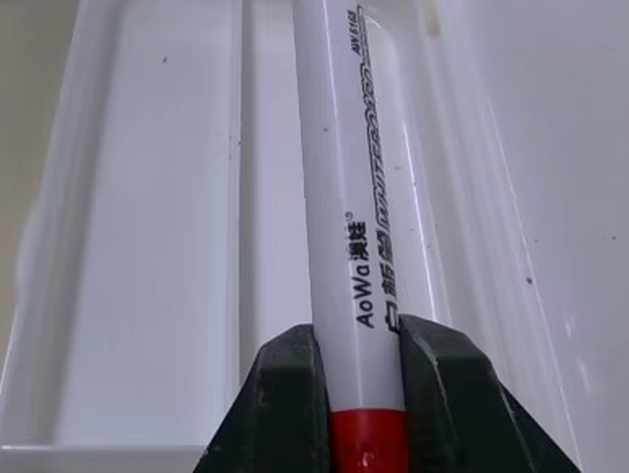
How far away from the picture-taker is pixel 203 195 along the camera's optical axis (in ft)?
0.51

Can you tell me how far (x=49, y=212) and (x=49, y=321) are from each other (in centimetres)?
2.8

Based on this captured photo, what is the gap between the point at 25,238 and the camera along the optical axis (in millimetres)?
144

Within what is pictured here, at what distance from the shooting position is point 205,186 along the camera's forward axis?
0.514ft

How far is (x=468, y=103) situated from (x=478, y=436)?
0.384 ft

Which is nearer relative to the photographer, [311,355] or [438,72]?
[311,355]

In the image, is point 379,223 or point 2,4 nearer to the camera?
point 379,223

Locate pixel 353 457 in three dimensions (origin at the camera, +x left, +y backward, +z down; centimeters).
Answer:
(-0.5, -8.1, 2.8)

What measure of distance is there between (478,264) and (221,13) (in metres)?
0.10

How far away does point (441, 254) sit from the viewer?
0.15m

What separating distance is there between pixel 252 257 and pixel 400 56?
8.3 cm

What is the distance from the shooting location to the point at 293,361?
0.262 feet

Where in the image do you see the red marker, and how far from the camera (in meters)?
(343, 179), 0.103 meters

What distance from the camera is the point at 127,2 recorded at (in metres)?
0.19

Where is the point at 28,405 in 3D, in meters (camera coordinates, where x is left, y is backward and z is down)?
(0.057, -0.124, 0.034)

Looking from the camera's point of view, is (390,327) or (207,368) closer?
(390,327)

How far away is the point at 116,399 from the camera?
125mm

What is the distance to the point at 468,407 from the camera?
7.0 cm
